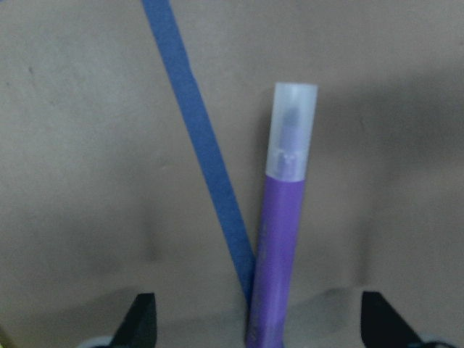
Operator: Please find the distance between the pen near 279,246 and the gripper's fingertips. (in mm) A rough figure will do.
Robot: approx. 36 millimeters
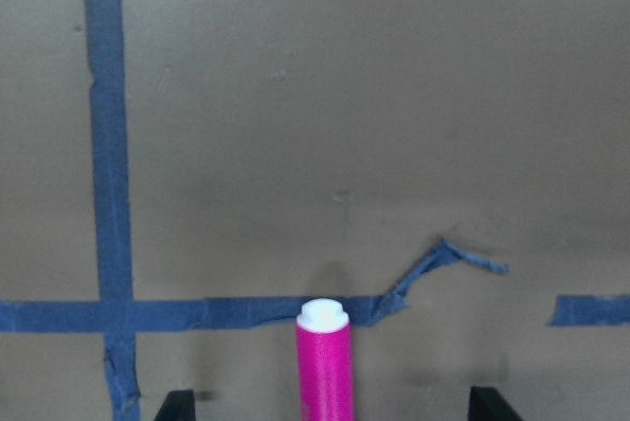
Operator: Please find the distance between the pen near 324,398 and the gripper's fingertips. (in mm) A rough figure will do.
Robot: approx. 20 millimeters
